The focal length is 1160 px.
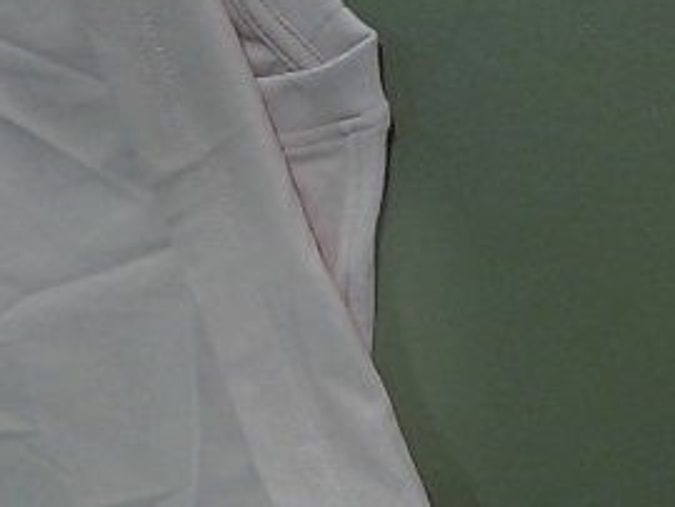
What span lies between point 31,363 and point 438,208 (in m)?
0.132

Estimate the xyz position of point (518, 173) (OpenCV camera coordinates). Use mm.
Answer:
(48, -21, 304)

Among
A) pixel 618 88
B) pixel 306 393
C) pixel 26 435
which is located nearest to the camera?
pixel 618 88

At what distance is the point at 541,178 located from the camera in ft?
0.991

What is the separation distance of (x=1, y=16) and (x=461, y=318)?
0.511 ft

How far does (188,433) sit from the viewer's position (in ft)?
1.138

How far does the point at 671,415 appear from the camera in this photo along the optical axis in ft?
1.006

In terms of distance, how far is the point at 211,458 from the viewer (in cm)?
34.7

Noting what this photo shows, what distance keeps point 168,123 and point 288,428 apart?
3.63 inches

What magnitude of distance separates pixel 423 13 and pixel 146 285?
112 mm

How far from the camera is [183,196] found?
0.328 m

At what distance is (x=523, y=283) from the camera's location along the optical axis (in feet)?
1.017

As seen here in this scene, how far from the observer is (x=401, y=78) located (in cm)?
30.7

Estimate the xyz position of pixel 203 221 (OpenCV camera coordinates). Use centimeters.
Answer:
(-3.7, -0.9, 32.8)

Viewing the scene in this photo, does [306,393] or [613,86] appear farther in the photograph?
[306,393]

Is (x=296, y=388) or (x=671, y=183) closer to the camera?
(x=671, y=183)

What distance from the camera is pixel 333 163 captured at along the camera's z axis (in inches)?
12.45

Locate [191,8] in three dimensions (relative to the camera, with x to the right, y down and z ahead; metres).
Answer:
(-0.039, -0.066, 0.311)

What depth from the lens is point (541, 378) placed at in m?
0.314

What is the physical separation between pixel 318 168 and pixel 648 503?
0.127m

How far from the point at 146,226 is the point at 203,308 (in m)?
0.029

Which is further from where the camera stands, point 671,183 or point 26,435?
point 26,435

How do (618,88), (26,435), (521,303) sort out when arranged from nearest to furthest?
(618,88) → (521,303) → (26,435)
